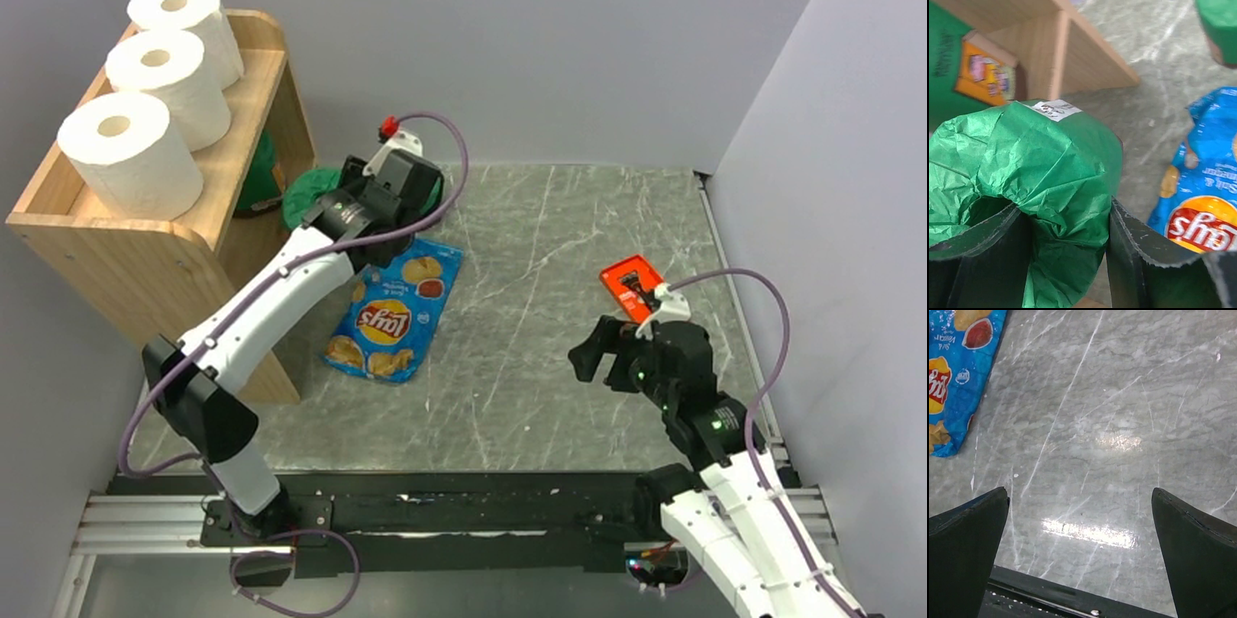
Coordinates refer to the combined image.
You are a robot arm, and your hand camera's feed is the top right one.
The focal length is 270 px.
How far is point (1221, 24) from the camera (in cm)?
29.3
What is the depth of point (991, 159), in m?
0.11
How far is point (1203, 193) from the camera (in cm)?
35.7
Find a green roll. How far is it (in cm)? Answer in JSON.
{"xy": [1019, 171], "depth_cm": 10.8}
